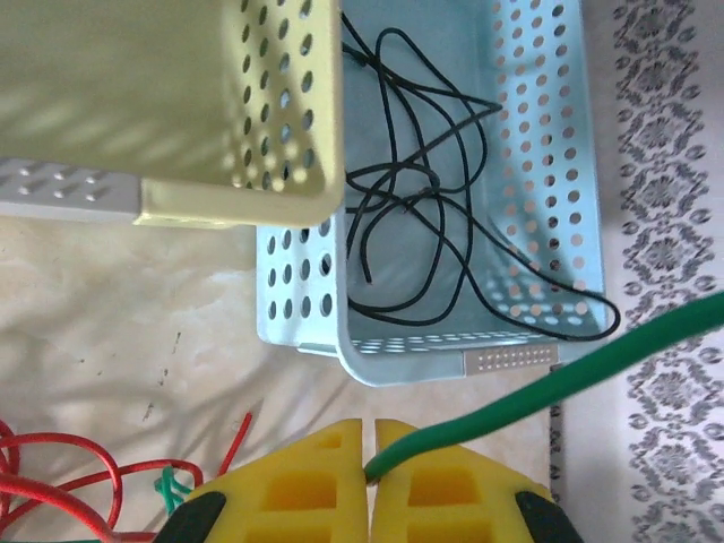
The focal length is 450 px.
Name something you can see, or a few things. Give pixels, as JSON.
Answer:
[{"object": "green cable", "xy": [543, 393]}]

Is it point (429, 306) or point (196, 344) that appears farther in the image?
point (429, 306)

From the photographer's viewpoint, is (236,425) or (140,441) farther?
(236,425)

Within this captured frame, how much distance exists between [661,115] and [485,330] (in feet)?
0.963

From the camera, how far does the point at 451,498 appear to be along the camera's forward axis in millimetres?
72

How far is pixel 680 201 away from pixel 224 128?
39.5 cm

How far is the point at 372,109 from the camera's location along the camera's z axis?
27.8 cm

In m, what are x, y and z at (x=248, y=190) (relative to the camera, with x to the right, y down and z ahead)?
(-0.033, -0.025, 0.131)

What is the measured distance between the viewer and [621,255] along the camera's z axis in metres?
0.425

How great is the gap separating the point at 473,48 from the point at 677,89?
21.5cm

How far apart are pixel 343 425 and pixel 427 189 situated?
22.9 cm

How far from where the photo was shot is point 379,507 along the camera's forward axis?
61mm

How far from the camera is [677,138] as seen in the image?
40.6 centimetres

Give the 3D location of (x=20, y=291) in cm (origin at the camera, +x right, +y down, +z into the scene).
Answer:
(-12.6, 0.6, 16.2)

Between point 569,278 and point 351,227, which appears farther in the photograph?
point 569,278

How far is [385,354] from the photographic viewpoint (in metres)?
0.161

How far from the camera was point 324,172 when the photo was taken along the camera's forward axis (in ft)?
0.505

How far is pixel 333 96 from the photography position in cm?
15.5
